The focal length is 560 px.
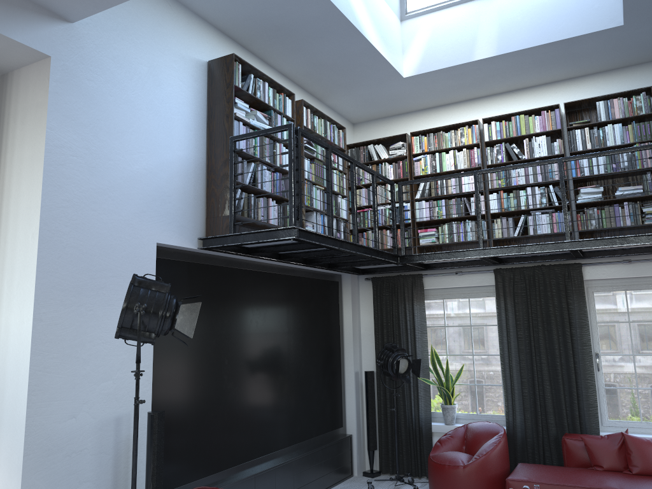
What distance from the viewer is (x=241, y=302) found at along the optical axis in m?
5.34

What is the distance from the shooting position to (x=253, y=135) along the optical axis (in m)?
4.62

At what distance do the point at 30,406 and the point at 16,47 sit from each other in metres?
2.19

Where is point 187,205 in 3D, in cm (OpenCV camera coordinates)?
(-114, -13, 465)

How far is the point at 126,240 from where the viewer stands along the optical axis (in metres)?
4.03

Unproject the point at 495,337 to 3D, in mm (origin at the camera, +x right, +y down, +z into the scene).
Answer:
(1993, 1367, 6653)

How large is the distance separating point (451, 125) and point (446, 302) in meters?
2.18

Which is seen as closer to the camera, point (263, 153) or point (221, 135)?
point (221, 135)

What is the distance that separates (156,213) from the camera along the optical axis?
4.33m

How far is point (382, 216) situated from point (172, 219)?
129 inches

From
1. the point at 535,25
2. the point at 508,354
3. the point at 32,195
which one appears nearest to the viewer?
the point at 32,195

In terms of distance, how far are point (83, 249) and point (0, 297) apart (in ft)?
1.82

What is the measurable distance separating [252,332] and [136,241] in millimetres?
1742

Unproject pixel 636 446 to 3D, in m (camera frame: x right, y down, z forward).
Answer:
(2.86, 2.06, 5.19)

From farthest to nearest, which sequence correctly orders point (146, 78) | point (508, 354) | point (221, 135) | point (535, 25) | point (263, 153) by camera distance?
1. point (508, 354)
2. point (535, 25)
3. point (263, 153)
4. point (221, 135)
5. point (146, 78)

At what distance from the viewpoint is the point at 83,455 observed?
3542mm

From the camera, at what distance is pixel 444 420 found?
660cm

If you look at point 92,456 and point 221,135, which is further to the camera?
point 221,135

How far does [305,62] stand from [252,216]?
1.97m

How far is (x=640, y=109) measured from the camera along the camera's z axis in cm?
592

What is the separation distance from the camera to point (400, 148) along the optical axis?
282 inches

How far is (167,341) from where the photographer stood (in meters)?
4.44

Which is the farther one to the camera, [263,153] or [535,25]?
[535,25]
